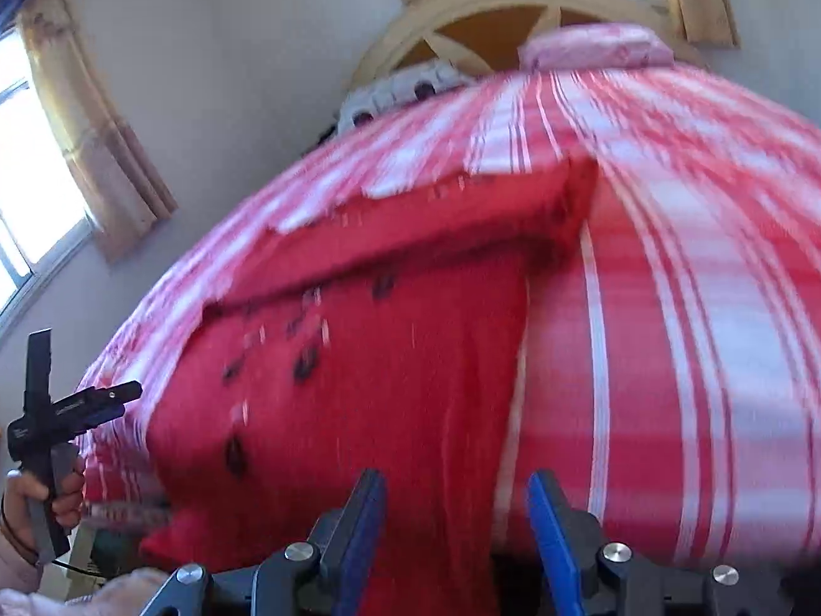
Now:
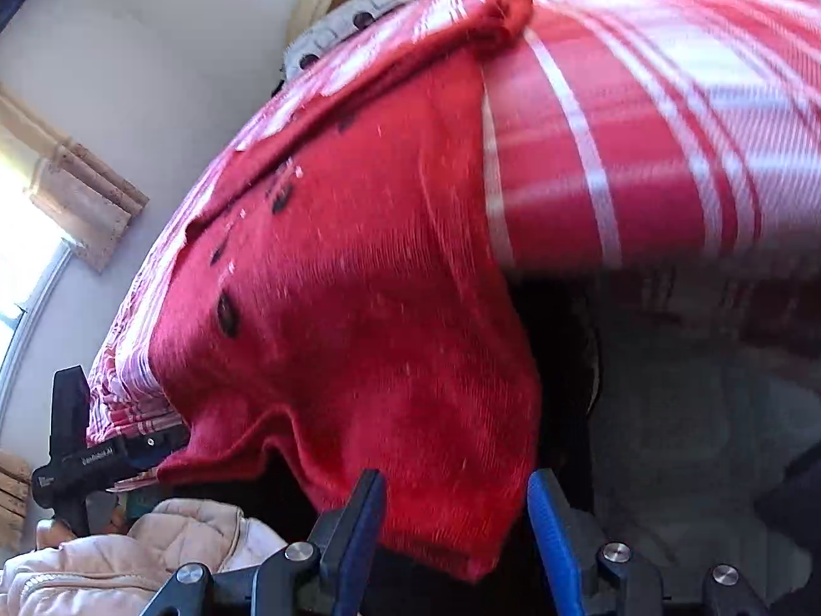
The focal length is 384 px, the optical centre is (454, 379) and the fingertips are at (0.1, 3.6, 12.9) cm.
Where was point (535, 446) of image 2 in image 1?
out of view
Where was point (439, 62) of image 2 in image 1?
[488, 256]
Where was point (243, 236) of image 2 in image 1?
[260, 373]
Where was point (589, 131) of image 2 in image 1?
[609, 440]
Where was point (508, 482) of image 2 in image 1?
out of view
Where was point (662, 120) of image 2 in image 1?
[679, 443]
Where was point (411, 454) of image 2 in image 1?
out of view
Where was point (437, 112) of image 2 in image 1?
[474, 350]
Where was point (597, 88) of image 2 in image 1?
[633, 376]
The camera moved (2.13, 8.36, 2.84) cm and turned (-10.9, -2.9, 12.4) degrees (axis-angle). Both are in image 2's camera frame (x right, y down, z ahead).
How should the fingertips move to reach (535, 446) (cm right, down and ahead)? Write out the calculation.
Same point in image 1: out of view, so can't triangulate
Depth by eye ≈ 15.6 cm
Right of the camera = (x - centre x) × depth / focal length = (535 - 454) × 15.6 / 384 = 3.3 cm
Down from the camera = (y - centre y) × depth / focal length = (446 - 379) × 15.6 / 384 = 2.7 cm
Offset = (right, down, depth) - fingertips = (3.3, 2.7, 15.6) - (0.1, 3.6, 12.9) = (3.2, -0.9, 2.7) cm
Is that point where the fingertips would close? no
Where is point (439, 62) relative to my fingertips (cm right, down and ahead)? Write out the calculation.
Same point in image 1: (488, 256)
Lens distortion: too large to triangulate
Depth by eye ≈ 18.8 cm
Right of the camera ≈ -1.0 cm
Down from the camera ≈ -20.8 cm
Offset = (right, down, depth) - fingertips = (-1.0, -20.8, 18.8) - (0.1, 3.6, 12.9) = (-1.1, -24.4, 5.9) cm
Is that point where the fingertips would close? no
